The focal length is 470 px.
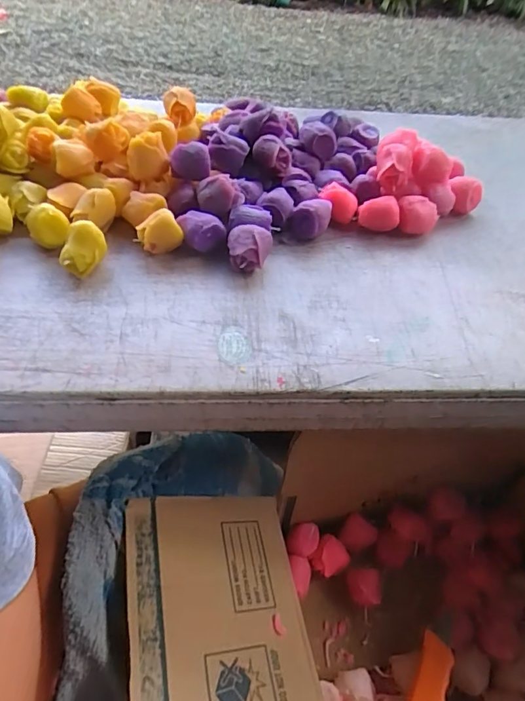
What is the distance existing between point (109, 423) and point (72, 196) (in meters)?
0.232

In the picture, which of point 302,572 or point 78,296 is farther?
point 302,572

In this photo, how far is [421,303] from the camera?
423 millimetres

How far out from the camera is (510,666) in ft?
1.553

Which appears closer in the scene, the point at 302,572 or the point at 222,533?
the point at 222,533

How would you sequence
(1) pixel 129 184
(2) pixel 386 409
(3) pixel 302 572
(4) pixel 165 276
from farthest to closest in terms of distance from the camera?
1. (3) pixel 302 572
2. (1) pixel 129 184
3. (4) pixel 165 276
4. (2) pixel 386 409

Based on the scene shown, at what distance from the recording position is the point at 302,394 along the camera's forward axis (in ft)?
1.146

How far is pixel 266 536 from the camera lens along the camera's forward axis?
458 mm

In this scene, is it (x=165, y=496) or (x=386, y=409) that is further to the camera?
(x=165, y=496)

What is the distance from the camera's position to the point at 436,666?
1.471 ft

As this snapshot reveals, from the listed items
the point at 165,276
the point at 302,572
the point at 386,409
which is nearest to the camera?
the point at 386,409

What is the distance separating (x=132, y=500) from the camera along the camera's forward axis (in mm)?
420

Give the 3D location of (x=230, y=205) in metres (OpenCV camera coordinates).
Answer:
(-0.031, -0.138, 0.447)

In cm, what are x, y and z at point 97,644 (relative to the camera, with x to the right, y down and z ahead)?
(-12.7, 22.7, 36.2)

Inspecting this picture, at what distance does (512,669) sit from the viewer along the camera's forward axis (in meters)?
0.471

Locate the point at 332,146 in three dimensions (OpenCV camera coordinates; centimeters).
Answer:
(8.2, -23.9, 55.2)

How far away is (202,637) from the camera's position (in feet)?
1.232

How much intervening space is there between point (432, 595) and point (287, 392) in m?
0.356

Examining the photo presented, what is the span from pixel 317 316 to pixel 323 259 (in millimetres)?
82

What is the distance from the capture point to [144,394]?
0.340 metres

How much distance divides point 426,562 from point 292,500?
18.7 centimetres

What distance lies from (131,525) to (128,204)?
0.961 feet
